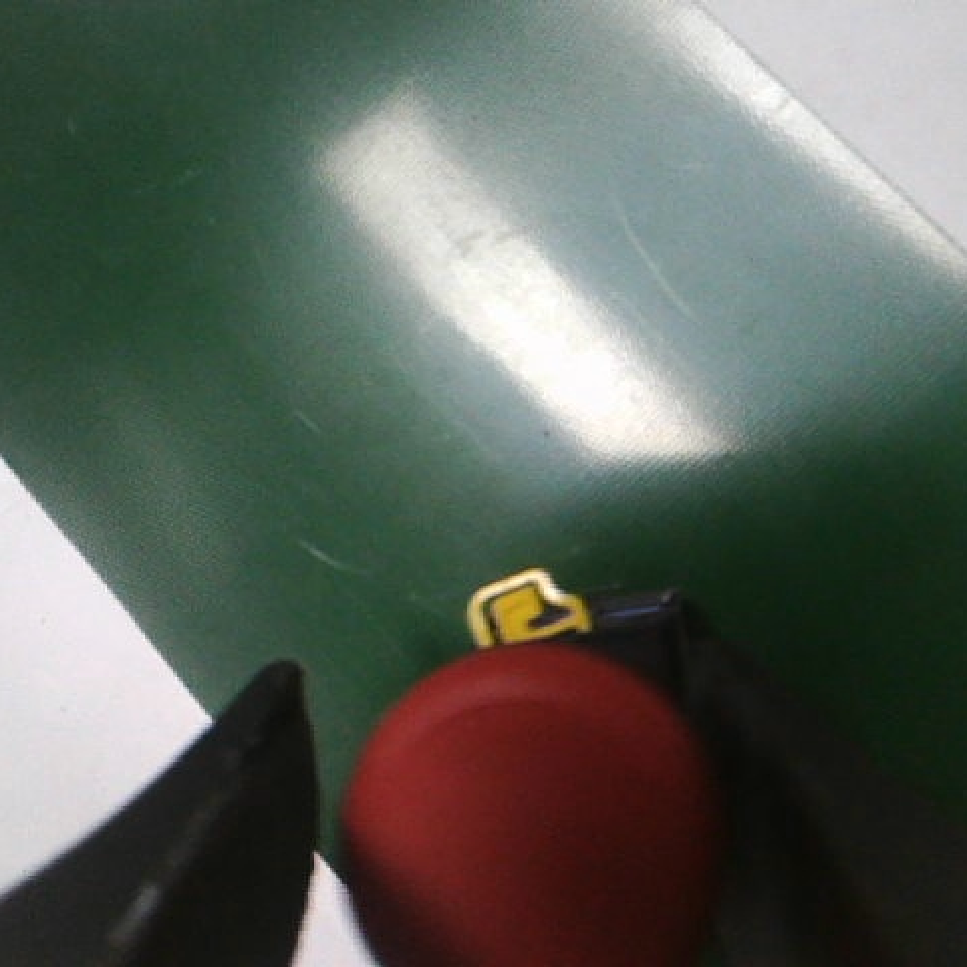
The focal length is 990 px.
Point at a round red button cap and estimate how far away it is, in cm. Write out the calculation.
Location: (532, 814)
Opposite edges: (345, 805), (718, 805)
Size in the image = 718 - 345 = 373 px
Actual size: about 3.7 cm
Depth = focal length * actual size / size in the image = 990 * 3.7 / 373 = 9.8 cm
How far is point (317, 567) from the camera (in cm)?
18.0
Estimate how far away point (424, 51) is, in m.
0.183
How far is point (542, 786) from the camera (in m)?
0.092
